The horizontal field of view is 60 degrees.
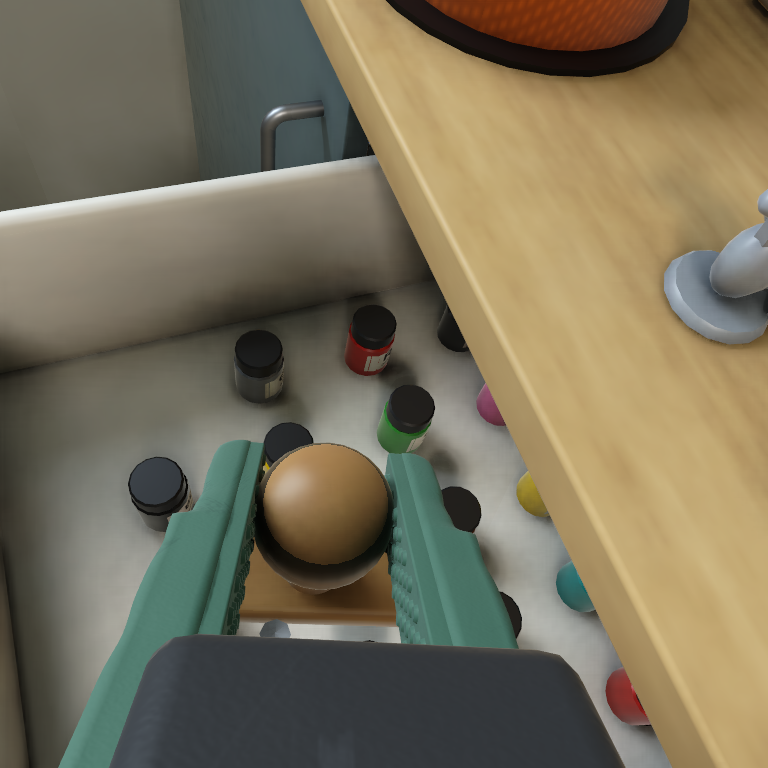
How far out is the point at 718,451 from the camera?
9.76 inches

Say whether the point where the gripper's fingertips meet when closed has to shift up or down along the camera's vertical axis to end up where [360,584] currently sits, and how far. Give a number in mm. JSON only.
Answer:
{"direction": "down", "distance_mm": 33}

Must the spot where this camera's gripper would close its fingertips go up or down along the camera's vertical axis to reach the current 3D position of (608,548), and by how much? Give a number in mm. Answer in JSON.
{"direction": "down", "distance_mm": 32}

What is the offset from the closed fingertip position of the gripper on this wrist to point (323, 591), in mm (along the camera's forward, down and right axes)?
(16, 33, -2)

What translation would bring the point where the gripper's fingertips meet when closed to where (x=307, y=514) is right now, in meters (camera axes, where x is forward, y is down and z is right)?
(-0.033, 0.003, 0.000)

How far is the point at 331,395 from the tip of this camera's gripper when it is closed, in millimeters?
284

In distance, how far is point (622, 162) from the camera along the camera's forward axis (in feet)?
1.040

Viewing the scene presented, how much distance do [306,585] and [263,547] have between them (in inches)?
0.49

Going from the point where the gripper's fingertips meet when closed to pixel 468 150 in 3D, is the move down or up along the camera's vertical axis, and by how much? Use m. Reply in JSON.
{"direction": "up", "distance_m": 0.131}

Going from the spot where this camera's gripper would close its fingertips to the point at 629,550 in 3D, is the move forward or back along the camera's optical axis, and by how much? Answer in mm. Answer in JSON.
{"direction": "forward", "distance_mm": 57}

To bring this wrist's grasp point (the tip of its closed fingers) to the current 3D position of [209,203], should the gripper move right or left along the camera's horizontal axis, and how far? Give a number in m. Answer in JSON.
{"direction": "left", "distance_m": 0.079}

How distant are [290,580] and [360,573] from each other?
0.015 meters

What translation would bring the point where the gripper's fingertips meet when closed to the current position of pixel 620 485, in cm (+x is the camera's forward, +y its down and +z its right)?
(6.8, 1.2, 9.9)

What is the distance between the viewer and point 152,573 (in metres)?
0.105

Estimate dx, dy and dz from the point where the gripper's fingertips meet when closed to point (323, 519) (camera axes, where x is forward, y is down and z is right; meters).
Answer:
(-0.033, 0.004, 0.003)

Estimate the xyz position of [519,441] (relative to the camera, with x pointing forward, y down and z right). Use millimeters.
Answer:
(264, 23, 54)

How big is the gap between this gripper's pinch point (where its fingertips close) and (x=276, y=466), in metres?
0.026

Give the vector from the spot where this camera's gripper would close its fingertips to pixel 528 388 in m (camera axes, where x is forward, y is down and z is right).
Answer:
(0.083, -0.022, 0.069)

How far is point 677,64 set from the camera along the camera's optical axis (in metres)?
0.363

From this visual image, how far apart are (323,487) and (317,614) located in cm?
6.3
